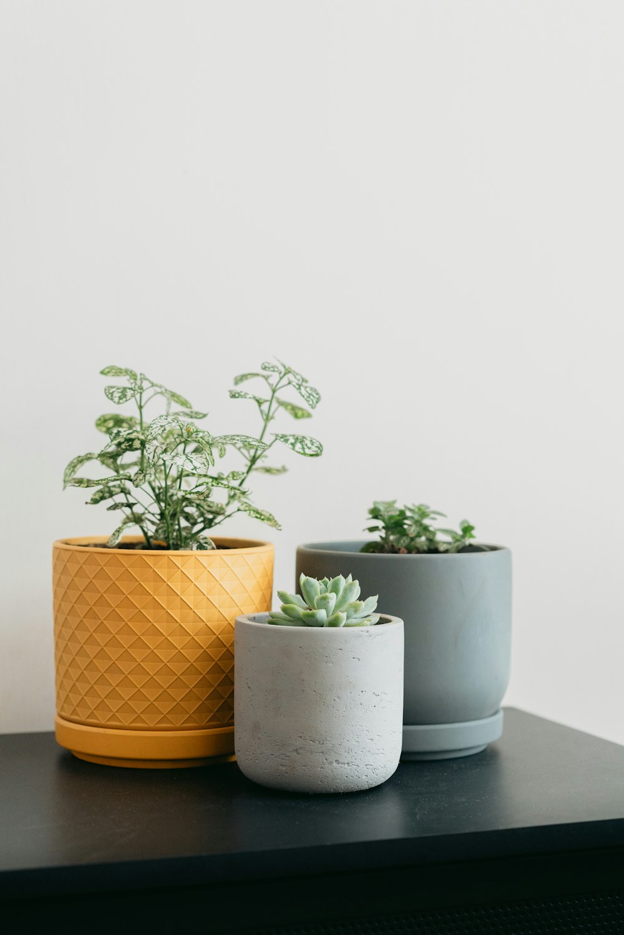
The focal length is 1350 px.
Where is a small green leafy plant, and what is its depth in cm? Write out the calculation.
Position in the image: (186, 457)
Opposite edges: (65, 485), (319, 399)
Size in the image = sqrt((319 - 65)^2 + (485 - 399)^2) = 268 px
True size ≈ 19.1 cm
Depth = focal length * true size / size in the image = 1350 * 19.1 / 268 = 96.2 cm
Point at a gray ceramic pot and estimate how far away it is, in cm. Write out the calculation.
Position in the image: (438, 637)
Opposite edges: (362, 540), (489, 742)
Size in the image = sqrt((489 - 362)^2 + (742 - 540)^2) = 239 px
True size ≈ 16.6 cm
Depth = focal length * true size / size in the image = 1350 * 16.6 / 239 = 93.8 cm
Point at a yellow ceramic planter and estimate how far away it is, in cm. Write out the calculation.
Position in the image: (151, 648)
Opposite edges: (110, 764), (215, 540)
Size in the image = sqrt((215 - 110)^2 + (764 - 540)^2) = 247 px
True size ≈ 16.6 cm
Depth = focal length * true size / size in the image = 1350 * 16.6 / 247 = 90.7 cm
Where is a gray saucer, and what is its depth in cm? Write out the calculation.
Position in the image: (450, 738)
Opposite edges: (403, 747), (502, 728)
Size in the image = sqrt((502 - 403)^2 + (747 - 728)^2) = 101 px
True size ≈ 7.0 cm
Depth = focal length * true size / size in the image = 1350 * 7.0 / 101 = 93.6 cm
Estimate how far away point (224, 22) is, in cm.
109.1
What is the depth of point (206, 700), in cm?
91.2
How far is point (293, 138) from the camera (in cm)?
111.5
